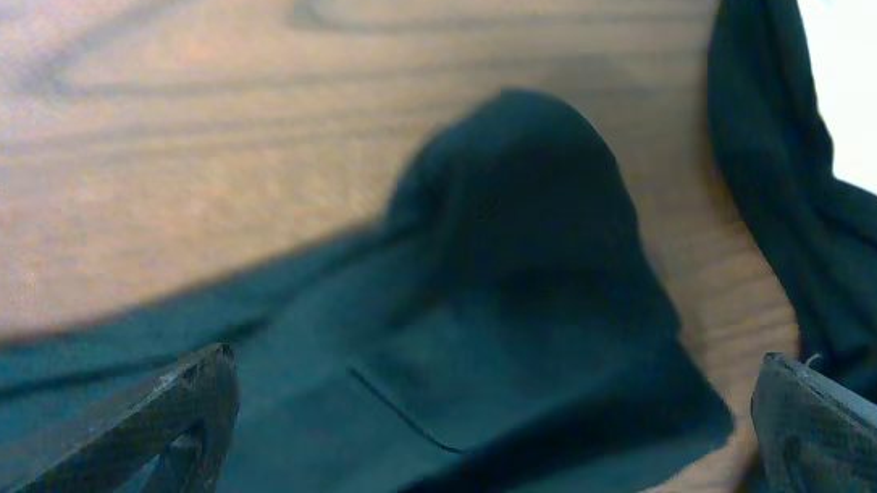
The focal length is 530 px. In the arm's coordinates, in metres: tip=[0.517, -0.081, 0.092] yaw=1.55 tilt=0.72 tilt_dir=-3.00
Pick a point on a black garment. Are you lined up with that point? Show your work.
Black garment: at (465, 364)
Going straight down, the gripper lands at: (532, 372)
Gap right in the picture ≈ -0.024 m
Gap up in the picture ≈ 0.003 m
Picture right, in the arm's axes = (cos(yaw), sin(yaw)) = (cos(1.55), sin(1.55)) = (0.021, 1.000)
Picture up, in the arm's axes = (-sin(yaw), cos(yaw)) = (-1.000, 0.021)
Move = gap right × picture right + gap up × picture up = -0.024 × (0.021, 1.000) + 0.003 × (-1.000, 0.021) = (-0.004, -0.024) m
Target = tip + move = (0.517, -0.081) + (-0.004, -0.024) = (0.513, -0.105) m
Distance to move = √((-0.004)² + (-0.024)²) = 0.024 m
Lined up (within 0.02 m)? 0.024 ≥ 0.02, so no
